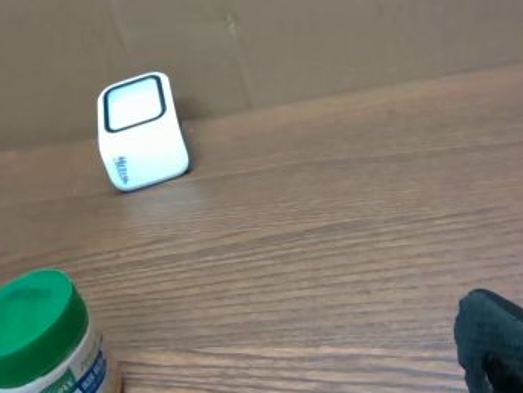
> the move, not forward, that aims the claw at the jar at 43,363?
0.093 m left, 0.146 m down
